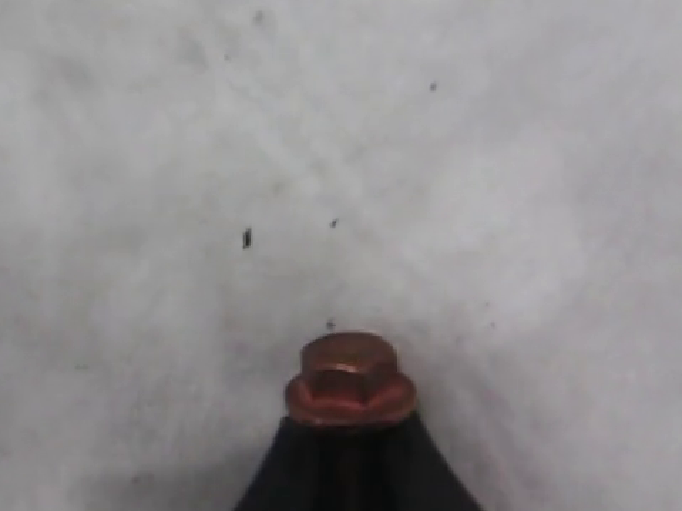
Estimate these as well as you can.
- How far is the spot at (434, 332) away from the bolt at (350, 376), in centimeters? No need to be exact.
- About 2cm.
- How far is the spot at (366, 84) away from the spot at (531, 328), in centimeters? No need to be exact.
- About 5cm.
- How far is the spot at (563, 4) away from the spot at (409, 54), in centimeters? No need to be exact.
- About 2cm.
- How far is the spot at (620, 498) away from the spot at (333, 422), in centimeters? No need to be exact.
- About 6cm.
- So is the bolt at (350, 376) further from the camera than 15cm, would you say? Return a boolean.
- False
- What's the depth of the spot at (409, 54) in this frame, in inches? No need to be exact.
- About 4in.
